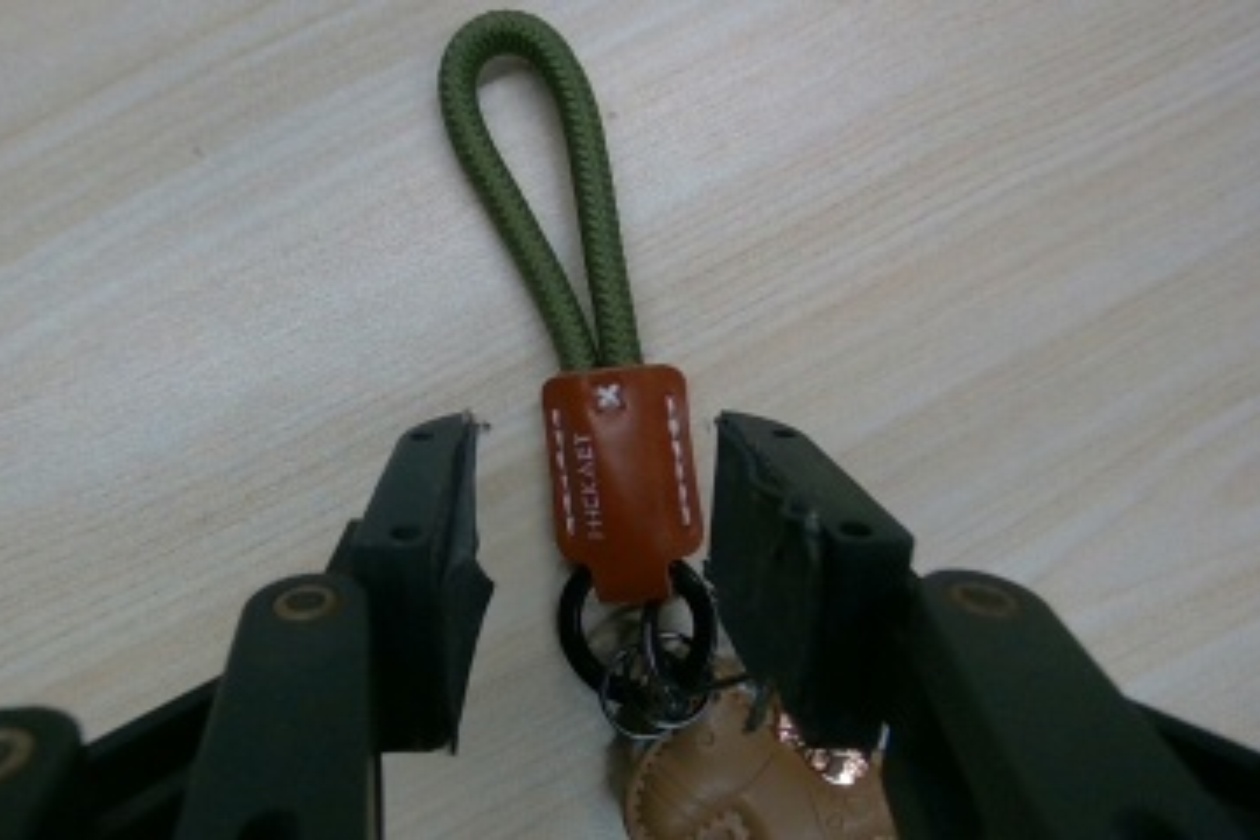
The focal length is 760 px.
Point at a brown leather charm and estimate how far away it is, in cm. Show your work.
Location: (624, 498)
Endpoints: (613, 367), (635, 601)
Span in pixels = √((635 - 613)² + (601 - 367)²) = 235 px
Physical span ≈ 3.9 cm
Distance = focal length × physical span / span in pixels = 760 × 3.9 / 235 = 12.6 cm
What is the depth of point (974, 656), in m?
0.06
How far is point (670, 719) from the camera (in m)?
0.12
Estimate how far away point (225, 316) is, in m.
0.13
